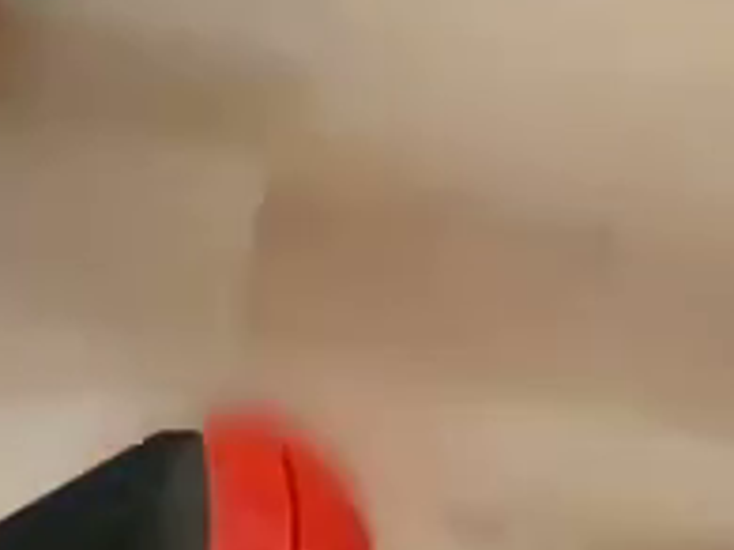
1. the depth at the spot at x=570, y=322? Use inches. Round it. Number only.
10
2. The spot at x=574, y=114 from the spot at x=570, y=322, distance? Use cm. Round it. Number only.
4
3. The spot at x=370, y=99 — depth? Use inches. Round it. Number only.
9
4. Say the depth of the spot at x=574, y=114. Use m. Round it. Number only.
0.24
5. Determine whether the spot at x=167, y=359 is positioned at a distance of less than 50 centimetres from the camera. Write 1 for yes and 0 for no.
1
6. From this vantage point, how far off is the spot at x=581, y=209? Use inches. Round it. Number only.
10
